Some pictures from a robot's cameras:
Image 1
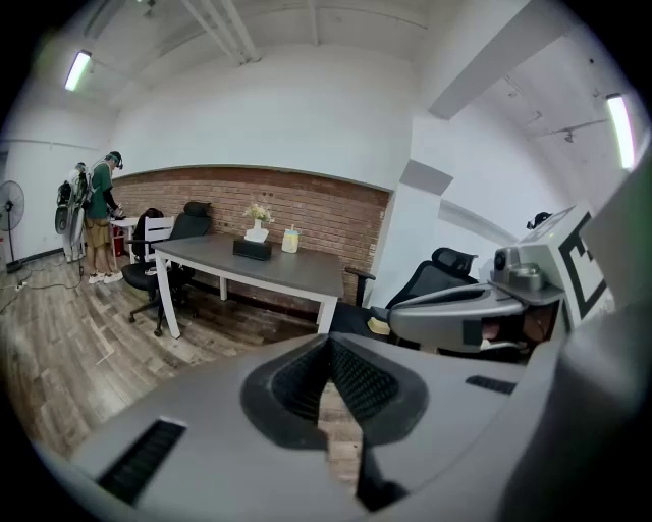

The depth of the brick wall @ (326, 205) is 136.3 cm.
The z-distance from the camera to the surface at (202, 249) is 81.6 cm.
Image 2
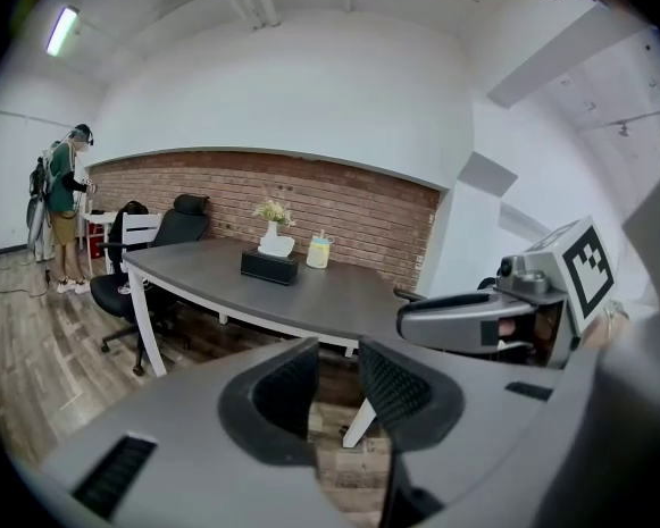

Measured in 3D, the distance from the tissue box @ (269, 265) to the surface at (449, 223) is 106.5 cm.
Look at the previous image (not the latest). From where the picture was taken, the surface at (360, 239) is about 142.6 cm away.
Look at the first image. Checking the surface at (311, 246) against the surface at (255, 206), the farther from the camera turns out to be the surface at (311, 246).
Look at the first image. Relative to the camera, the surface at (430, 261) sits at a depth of 107.8 cm.
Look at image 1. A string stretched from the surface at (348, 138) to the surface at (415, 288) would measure 134.0 cm.
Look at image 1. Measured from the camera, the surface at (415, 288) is 108.1 cm away.
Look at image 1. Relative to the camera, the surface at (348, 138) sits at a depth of 108.5 cm.
